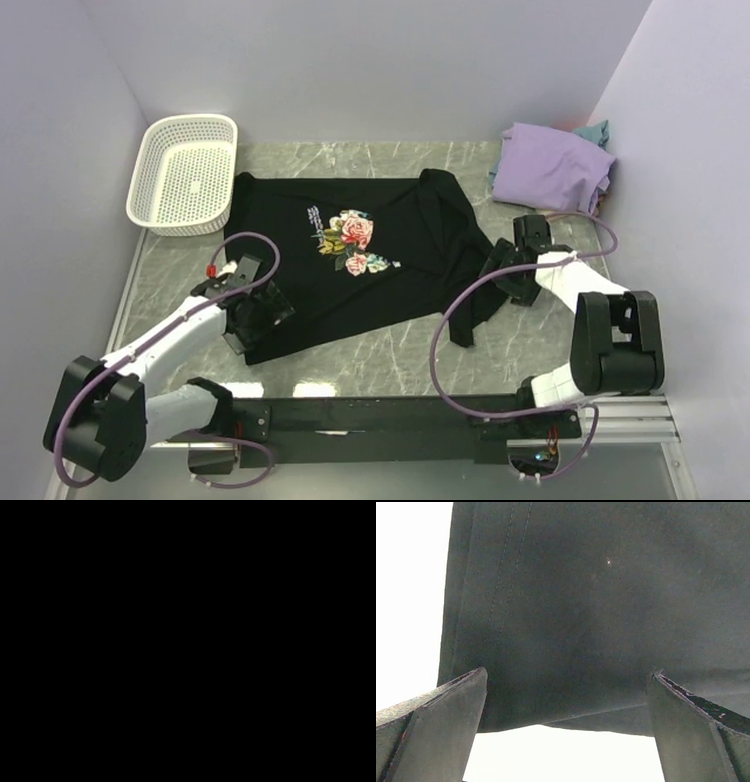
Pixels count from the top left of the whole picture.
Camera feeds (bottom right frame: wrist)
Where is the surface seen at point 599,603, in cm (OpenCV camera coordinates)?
(2.0, -2.1, 15.0)

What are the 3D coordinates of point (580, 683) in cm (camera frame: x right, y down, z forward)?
(1.1, 2.6, 17.5)

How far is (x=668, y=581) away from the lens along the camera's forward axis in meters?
0.149

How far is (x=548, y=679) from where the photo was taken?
17.0 cm

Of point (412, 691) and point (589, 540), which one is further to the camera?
point (412, 691)

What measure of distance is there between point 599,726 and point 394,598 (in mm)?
151

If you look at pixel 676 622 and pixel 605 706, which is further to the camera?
pixel 605 706

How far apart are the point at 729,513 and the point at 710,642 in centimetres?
7.7

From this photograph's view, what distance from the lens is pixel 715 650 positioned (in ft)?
0.580

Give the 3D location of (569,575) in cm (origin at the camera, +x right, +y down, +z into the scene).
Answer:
(0.4, -3.3, 14.1)

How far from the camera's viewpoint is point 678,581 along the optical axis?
0.149 meters

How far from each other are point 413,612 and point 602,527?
10.0 centimetres

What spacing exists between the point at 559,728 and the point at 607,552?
0.124 meters

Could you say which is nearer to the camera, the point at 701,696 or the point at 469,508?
the point at 469,508

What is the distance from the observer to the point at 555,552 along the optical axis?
13.4cm

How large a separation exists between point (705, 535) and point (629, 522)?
0.041 m

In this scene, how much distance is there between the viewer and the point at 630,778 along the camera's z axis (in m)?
0.245

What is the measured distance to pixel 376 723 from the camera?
0.079 metres

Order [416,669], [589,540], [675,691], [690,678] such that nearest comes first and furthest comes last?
[675,691], [589,540], [416,669], [690,678]

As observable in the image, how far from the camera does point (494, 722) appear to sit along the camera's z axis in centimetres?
18.2

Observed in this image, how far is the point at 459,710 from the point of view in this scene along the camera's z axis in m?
0.117

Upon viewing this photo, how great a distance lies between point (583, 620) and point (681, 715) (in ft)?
0.250

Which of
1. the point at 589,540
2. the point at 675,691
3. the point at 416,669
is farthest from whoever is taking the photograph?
the point at 416,669
